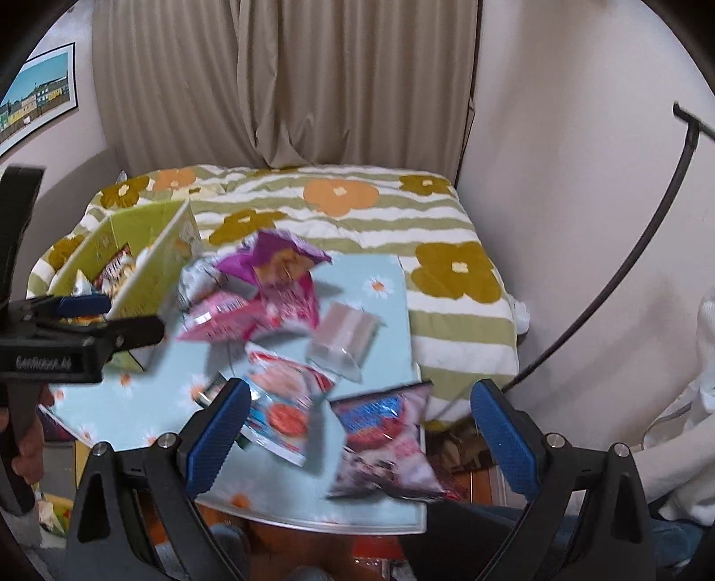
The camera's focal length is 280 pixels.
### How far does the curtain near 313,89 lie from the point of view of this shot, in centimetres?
roughly 101.4 cm

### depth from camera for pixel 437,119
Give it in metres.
roughly 1.100 m

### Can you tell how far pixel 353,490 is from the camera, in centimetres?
roughly 21.5 cm

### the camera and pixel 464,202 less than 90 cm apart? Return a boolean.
false

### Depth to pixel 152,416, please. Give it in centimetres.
roughly 28.0 cm

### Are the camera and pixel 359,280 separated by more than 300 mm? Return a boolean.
true

